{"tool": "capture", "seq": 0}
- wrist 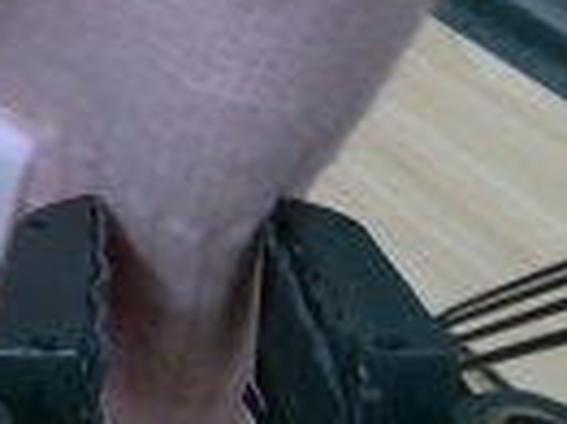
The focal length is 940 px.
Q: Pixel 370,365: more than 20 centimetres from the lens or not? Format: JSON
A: {"result": false}
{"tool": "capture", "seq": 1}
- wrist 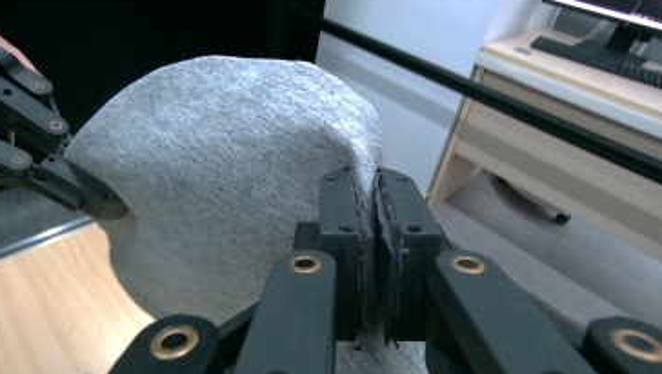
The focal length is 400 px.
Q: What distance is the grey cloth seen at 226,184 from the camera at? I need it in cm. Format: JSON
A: {"result_cm": 15.2}
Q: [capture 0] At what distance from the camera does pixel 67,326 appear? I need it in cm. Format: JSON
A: {"result_cm": 7.8}
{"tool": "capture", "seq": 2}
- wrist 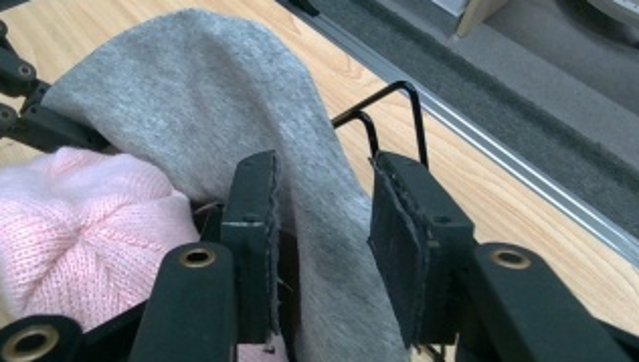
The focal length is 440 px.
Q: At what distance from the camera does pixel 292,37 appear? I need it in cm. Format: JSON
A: {"result_cm": 45.0}
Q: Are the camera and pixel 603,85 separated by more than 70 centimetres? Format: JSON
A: {"result": true}
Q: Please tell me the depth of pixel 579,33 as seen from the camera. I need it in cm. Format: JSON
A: {"result_cm": 149.2}
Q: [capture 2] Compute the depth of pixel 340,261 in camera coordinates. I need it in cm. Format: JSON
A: {"result_cm": 12.4}
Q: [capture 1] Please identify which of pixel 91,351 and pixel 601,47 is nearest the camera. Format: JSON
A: {"result": "pixel 91,351"}
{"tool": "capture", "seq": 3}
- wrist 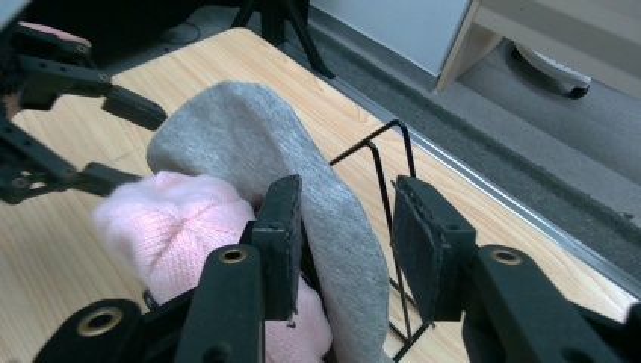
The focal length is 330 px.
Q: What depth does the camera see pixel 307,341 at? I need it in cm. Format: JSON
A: {"result_cm": 13.9}
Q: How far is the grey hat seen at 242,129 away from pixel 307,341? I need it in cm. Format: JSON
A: {"result_cm": 10.3}
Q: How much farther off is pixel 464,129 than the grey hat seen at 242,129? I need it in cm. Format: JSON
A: {"result_cm": 113.7}
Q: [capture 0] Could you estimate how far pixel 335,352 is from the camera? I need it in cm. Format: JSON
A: {"result_cm": 8.2}
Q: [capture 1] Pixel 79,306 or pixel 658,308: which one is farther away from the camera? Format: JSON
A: {"result": "pixel 658,308"}
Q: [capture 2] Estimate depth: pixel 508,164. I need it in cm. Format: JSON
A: {"result_cm": 115.4}
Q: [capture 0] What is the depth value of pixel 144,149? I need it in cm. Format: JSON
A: {"result_cm": 10.6}
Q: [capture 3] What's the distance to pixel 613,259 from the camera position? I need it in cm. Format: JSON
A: {"result_cm": 100.9}
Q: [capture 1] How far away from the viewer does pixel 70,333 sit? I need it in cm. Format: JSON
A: {"result_cm": 48.2}
